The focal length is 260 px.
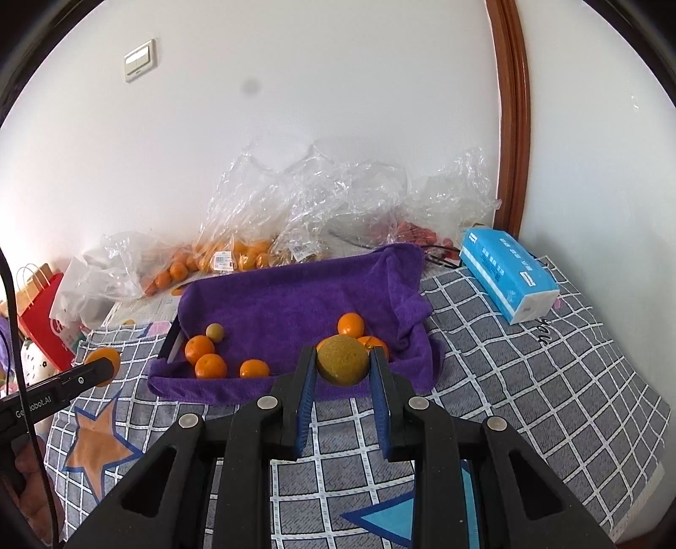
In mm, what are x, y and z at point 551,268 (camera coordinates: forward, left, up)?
(392, -410, 38)

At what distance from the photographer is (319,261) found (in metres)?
0.400

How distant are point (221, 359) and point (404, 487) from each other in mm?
237

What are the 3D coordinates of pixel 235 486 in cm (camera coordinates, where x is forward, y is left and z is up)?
(4.3, 2.5, -4.6)

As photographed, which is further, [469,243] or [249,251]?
[249,251]

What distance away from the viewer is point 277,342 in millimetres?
317

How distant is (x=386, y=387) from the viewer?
8.7 cm

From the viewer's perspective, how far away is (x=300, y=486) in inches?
7.01

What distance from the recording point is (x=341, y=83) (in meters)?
0.380

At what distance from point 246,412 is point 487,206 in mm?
510

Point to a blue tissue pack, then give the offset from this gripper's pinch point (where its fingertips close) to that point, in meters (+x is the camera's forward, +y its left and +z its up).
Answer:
(509, 275), offset (0.153, -0.211, 0.053)

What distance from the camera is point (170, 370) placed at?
0.261 metres

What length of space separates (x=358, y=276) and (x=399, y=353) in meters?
0.154

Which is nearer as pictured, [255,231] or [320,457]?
[320,457]

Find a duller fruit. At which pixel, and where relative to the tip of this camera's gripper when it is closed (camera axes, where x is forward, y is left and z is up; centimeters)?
(342,359), offset (-2.1, 0.1, 0.6)

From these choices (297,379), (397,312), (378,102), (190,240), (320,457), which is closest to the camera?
(297,379)

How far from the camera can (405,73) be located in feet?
1.220

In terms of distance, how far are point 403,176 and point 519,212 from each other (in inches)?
15.27

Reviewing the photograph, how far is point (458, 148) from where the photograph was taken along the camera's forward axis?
0.471 meters
